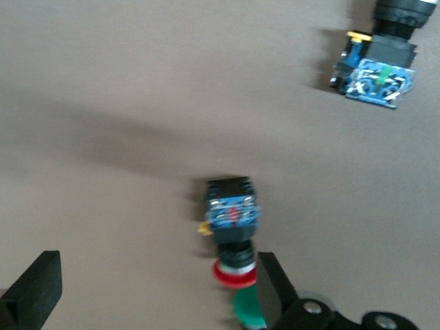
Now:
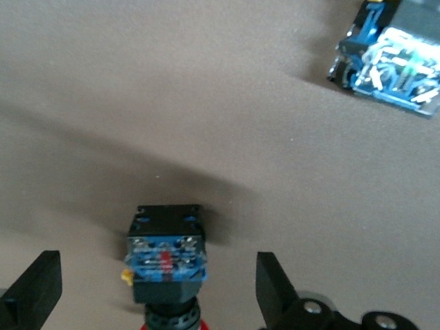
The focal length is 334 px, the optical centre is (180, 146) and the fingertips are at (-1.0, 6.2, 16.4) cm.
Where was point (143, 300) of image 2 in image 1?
[218, 241]
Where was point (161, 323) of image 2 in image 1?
[231, 256]
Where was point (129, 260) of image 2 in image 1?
[208, 215]
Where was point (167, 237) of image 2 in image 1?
[233, 197]
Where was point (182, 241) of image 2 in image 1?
[243, 200]
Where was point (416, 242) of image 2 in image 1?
[400, 190]
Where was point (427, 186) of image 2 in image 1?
[402, 151]
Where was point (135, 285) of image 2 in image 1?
[212, 232]
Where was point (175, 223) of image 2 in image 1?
[236, 189]
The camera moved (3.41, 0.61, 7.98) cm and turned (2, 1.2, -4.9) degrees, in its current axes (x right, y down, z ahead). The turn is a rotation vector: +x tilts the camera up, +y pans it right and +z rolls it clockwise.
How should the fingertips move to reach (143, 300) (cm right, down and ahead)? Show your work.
In image 1: (218, 241)
Lens distortion: small
Corrected for the turn = (218, 241) rotated by (-2, -1.2, 4.9) degrees = (202, 256)
Disparity in x = 202 - 143 = 59 px
Pixels from centre = 202 - 180 = 22 px
Depth = (focal length · move right - pixels from centre · move ahead) / disparity = (334 · 3.41 - 22 · 7.98) / 59 = (1138.94 - 175.56) / 59 = 963.38 / 59 = 16.3 cm
Right of the camera = (x - centre x) · depth / focal length = (143 - 180) · 16.3 / 334 = -1.8 cm
Down from the camera = (y - centre y) · depth / focal length = (300 - 146) · 16.3 / 334 = 7.5 cm
Offset = (right, down, depth) - fingertips = (-1.8, 7.5, 16.3) - (-1.0, 6.2, 16.4) = (-0.8, 1.3, -0.1) cm
If I closed now, would that point be between the fingertips? maybe
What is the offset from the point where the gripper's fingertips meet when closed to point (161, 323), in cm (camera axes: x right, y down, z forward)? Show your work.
In image 1: (231, 256)
Lens distortion: small
Corrected for the turn = (231, 256) rotated by (-2, -1.2, 4.9) degrees = (214, 272)
Disparity in x = 214 - 161 = 53 px
Pixels from centre = 214 - 180 = 34 px
Depth = (focal length · move right - pixels from centre · move ahead) / disparity = (334 · 3.41 - 34 · 7.98) / 53 = (1138.94 - 271.32) / 53 = 867.62 / 53 = 16.4 cm
Right of the camera = (x - centre x) · depth / focal length = (161 - 180) · 16.4 / 334 = -0.9 cm
Down from the camera = (y - centre y) · depth / focal length = (323 - 146) · 16.4 / 334 = 8.7 cm
Offset = (right, down, depth) - fingertips = (-0.9, 8.7, 16.4) - (-1.0, 6.2, 16.4) = (0.1, 2.5, 0.0) cm
If I closed now, would that point be between the fingertips? no
